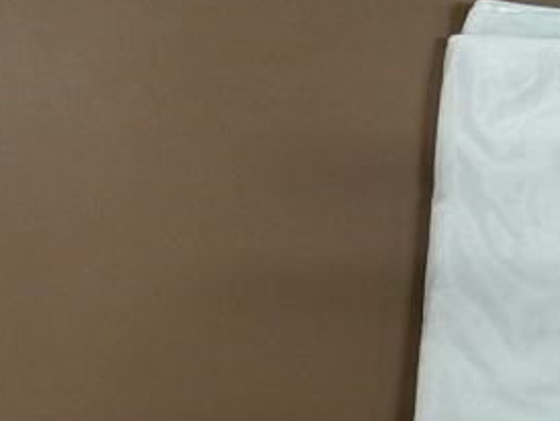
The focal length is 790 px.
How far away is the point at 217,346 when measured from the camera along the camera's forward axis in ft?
1.98

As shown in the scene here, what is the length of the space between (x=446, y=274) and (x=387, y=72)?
0.16m

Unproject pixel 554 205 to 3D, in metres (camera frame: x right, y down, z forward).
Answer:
(0.203, -0.004, 0.616)

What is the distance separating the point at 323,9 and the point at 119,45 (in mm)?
152

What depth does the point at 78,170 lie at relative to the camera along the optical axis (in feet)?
1.89

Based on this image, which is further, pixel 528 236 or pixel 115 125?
pixel 528 236

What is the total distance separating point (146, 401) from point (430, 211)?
10.22 inches

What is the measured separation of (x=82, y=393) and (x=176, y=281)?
114mm

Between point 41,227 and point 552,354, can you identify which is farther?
point 552,354

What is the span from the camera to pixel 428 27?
0.60 m

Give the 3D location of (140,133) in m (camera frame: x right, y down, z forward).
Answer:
(-0.104, -0.057, 0.578)

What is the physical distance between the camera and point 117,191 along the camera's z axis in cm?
58.1

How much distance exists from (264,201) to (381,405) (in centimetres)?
18.3

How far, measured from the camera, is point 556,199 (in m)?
0.62

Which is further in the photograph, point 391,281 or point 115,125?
point 391,281

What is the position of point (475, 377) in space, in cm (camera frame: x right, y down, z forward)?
(14.6, 12.6, 62.1)

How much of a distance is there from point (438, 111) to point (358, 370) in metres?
0.20

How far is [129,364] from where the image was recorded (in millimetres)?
597

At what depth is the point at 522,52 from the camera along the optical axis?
0.60 meters

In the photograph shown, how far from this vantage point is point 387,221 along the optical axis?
60.9cm

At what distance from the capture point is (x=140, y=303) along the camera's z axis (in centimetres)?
59.3
